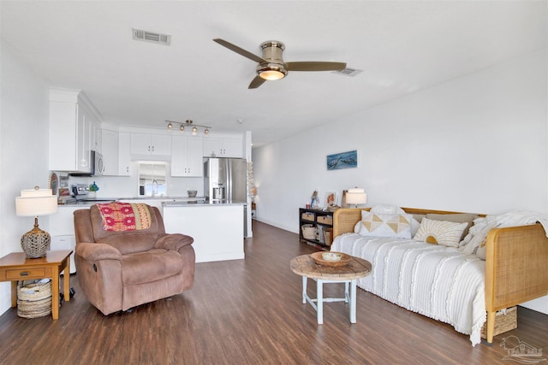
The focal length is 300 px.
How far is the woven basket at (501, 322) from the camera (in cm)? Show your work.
Opposite edges: (481, 329), (517, 316)
Actual size ~ 30.7 cm
Size in the image = sqrt((517 - 481)**2 + (329 - 316)**2) = 38 px
Depth = focal length * actual size / size in the image = 300 * 30.7 / 38 = 242.4 cm
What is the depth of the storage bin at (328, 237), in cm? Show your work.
Opposite edges: (328, 227), (328, 246)
Actual size ~ 33.6 cm
Size in the image = 246 - 227 = 19 px
Depth = focal length * actual size / size in the image = 300 * 33.6 / 19 = 530.5 cm
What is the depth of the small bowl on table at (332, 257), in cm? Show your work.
Opposite edges: (321, 255), (341, 258)
Actual size ~ 17.7 cm
Size in the image = sqrt((341 - 321)**2 + (258 - 255)**2) = 20 px
Depth = focal length * actual size / size in the image = 300 * 17.7 / 20 = 265.5 cm
